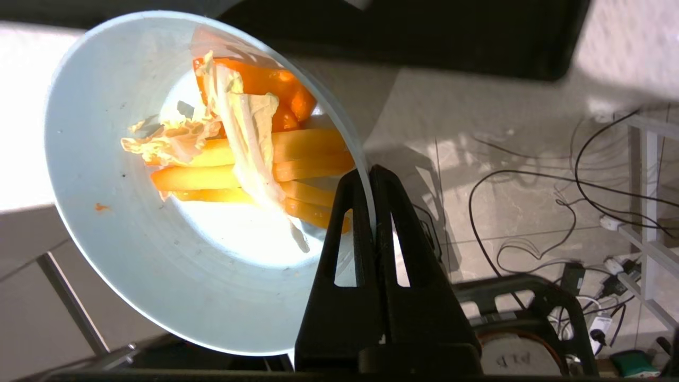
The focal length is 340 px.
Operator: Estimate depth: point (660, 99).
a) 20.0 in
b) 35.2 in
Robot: b
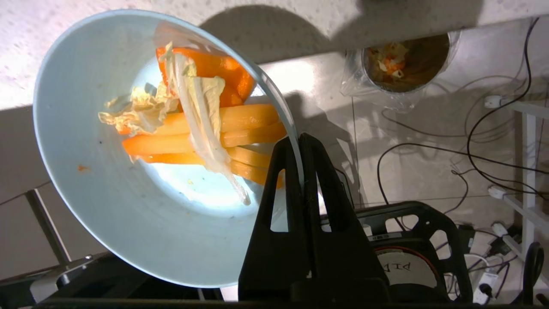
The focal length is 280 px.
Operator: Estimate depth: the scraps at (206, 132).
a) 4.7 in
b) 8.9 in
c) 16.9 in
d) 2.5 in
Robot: a
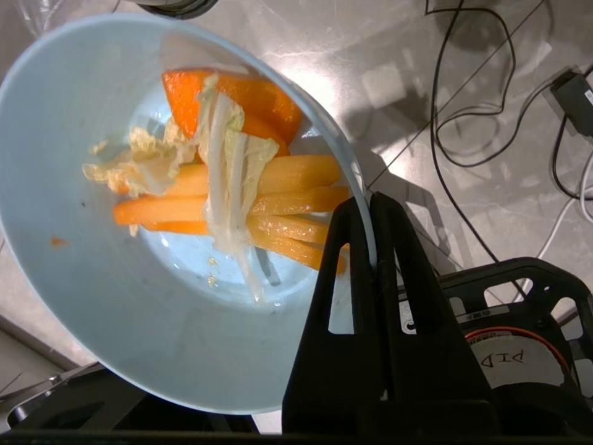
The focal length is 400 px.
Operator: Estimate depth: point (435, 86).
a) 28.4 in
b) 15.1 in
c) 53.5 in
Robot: a
